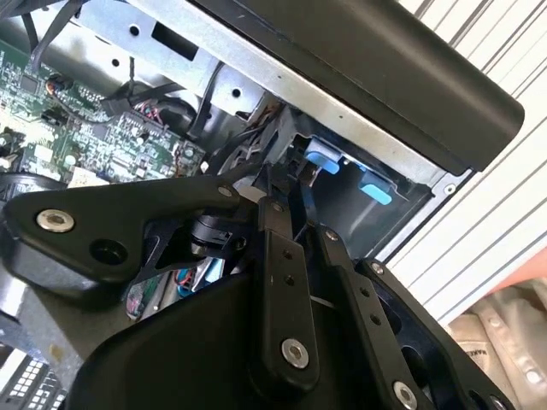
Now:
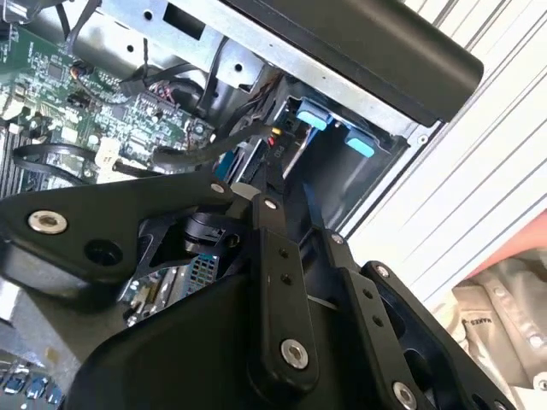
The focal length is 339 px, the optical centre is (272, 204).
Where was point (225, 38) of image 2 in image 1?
[222, 62]
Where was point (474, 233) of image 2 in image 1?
[475, 266]
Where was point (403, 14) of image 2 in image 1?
[437, 47]
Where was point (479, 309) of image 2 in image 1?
[474, 340]
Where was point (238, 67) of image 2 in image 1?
[235, 92]
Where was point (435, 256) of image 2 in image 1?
[434, 289]
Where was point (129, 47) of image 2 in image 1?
[114, 61]
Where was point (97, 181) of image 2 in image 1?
hidden
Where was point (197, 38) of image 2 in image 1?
[190, 58]
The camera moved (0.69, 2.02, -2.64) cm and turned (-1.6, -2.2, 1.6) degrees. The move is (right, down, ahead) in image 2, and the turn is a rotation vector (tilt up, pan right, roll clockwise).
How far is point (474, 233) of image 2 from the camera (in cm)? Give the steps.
Same point in image 1: (475, 266)
Lens distortion: small
Corrected for the turn = (475, 266) rotated by (1.6, 2.2, -1.6) degrees = (494, 252)
Disparity in x = 494 − 474 = 20 px
Pixels from centre = 494 − 272 = 222 px
Depth = (focal length × move right − pixels from centre × move ahead) ÷ disparity = (339 × 0.69 − 222 × (-2.64)) ÷ 20 = (233.91 − (-586.08)) ÷ 20 = 819.99 ÷ 20 = 41.0 cm
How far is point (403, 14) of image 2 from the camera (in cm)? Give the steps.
Same point in image 1: (437, 47)
Lens distortion: small
Corrected for the turn = (437, 47) rotated by (1.6, 2.2, -1.6) degrees = (451, 27)
Disparity in x = 451 − 403 = 48 px
Pixels from centre = 451 − 272 = 179 px
Depth = (focal length × move right − pixels from centre × move ahead) ÷ disparity = (339 × 0.69 − 179 × (-2.64)) ÷ 48 = (233.91 − (-472.56)) ÷ 48 = 706.47 ÷ 48 = 14.7 cm
